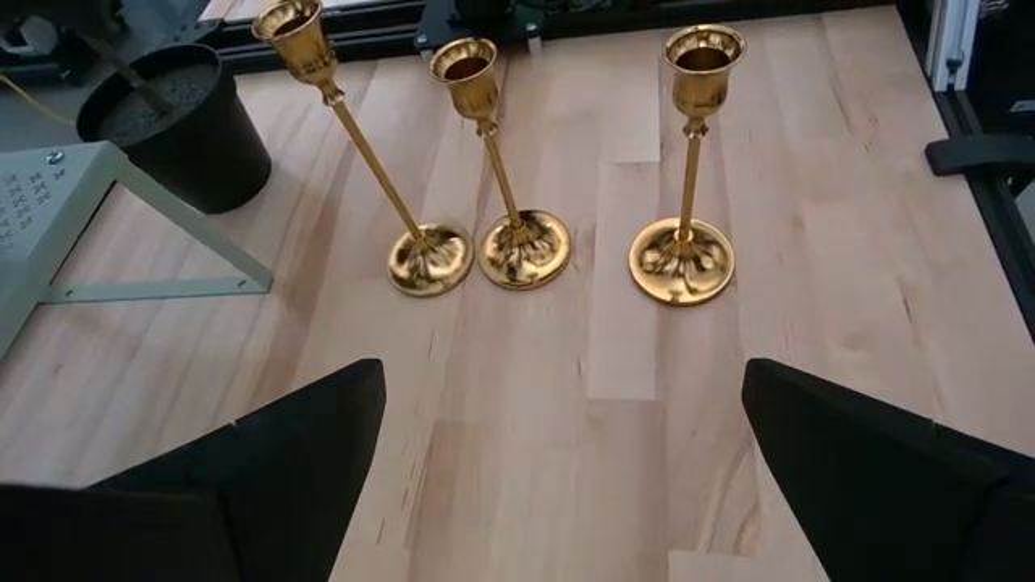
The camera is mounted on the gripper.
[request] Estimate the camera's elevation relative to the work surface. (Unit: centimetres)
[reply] The camera is 30.4 centimetres above the work surface.
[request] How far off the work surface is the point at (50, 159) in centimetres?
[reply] Measured up from the work surface, the point at (50, 159) is at 15.3 centimetres.
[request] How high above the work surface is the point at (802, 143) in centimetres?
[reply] The point at (802, 143) is 0.0 centimetres above the work surface.
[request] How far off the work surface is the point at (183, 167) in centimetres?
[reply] Measured up from the work surface, the point at (183, 167) is at 6.4 centimetres.
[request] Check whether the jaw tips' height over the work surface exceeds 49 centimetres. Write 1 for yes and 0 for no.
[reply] 0
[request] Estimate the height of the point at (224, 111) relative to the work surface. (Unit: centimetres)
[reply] Measured up from the work surface, the point at (224, 111) is at 7.8 centimetres.
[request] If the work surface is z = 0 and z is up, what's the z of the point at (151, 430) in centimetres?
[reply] Relative to the work surface, the height of the point at (151, 430) is 0.0 centimetres.
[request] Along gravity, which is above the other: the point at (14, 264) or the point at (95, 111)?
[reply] The one that's higher is the point at (14, 264).
